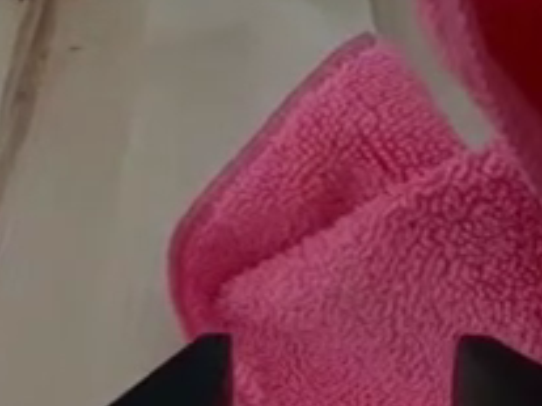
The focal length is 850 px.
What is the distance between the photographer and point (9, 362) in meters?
0.230

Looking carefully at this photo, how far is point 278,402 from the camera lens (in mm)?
205

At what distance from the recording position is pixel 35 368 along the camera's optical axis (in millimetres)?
229

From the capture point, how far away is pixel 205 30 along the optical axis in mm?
347

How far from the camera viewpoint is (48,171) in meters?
0.288

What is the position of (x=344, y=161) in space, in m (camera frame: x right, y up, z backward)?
(0.018, 0.010, -0.209)

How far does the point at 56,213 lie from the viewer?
0.893 ft

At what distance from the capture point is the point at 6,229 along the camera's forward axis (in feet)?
0.880

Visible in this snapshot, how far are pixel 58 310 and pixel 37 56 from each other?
0.441ft

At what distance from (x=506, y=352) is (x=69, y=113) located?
240 mm

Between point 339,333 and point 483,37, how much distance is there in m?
0.108

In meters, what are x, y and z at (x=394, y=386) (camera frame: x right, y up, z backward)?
(0.029, -0.043, -0.196)

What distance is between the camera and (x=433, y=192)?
0.648 ft

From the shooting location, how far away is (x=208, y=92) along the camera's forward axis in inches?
12.42

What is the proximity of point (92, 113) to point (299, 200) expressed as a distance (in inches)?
4.92

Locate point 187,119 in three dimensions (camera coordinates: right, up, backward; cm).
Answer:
(-3.0, 3.0, -30.4)

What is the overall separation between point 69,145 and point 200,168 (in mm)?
49

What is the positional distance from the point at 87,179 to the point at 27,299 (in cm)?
5.3
